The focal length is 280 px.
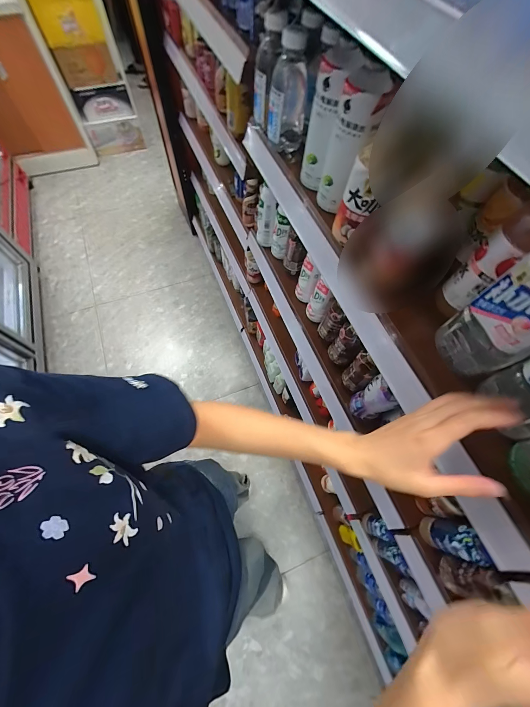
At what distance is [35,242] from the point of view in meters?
2.032

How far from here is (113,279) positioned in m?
2.030

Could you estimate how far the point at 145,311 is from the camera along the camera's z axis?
1857mm

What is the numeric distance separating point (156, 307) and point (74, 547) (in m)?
1.850

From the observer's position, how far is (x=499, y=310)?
0.966 feet

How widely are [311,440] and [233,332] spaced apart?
1.401m

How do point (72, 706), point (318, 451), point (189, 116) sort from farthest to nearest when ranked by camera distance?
1. point (189, 116)
2. point (318, 451)
3. point (72, 706)

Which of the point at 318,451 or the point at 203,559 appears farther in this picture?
the point at 203,559

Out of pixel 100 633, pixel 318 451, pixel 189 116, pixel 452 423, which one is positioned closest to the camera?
pixel 100 633

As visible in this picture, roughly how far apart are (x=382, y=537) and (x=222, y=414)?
65.2 centimetres

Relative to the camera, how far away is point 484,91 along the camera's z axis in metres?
0.845

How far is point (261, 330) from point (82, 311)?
1301 mm

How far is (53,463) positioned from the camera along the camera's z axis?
187 mm

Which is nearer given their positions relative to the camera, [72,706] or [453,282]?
[72,706]

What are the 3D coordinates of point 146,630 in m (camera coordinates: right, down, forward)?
(-0.085, 0.199, 0.199)

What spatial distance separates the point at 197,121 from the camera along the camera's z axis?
1368 mm

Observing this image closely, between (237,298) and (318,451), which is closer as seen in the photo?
(318,451)

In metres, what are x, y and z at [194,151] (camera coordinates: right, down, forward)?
(-0.391, -1.120, 1.528)

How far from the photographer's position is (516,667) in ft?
0.535

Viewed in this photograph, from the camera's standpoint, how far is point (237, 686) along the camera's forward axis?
1061 mm

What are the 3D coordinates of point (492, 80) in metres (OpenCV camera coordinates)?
(0.686, -0.822, 0.832)

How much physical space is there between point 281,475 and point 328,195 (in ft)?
4.043

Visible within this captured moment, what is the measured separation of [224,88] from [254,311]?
0.777 meters
